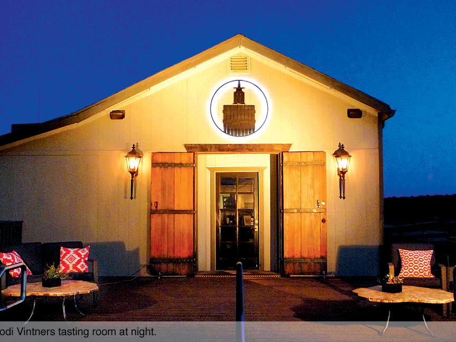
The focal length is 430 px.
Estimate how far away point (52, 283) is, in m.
4.914
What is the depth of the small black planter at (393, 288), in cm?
468.0
